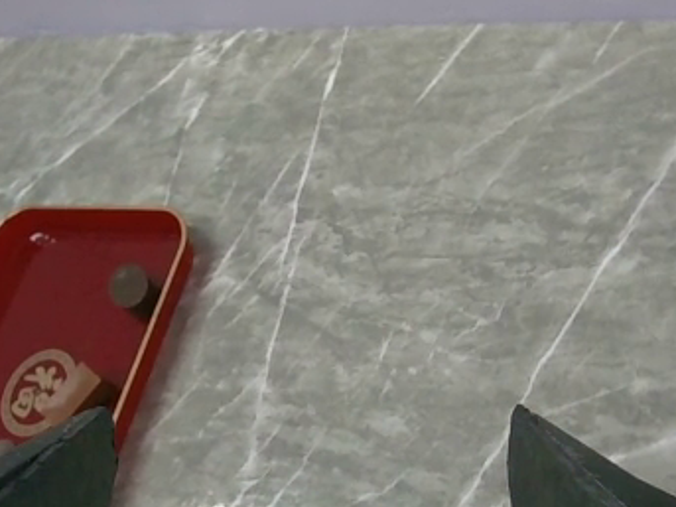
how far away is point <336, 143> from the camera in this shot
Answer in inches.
approximately 18.6 in
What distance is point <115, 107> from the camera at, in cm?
approximately 57.9 cm
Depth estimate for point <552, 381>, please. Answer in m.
approximately 0.343 m
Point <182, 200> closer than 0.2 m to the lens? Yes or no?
no
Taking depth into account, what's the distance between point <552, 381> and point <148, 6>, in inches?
approximately 16.6 in
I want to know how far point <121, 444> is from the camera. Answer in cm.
approximately 40.6 cm
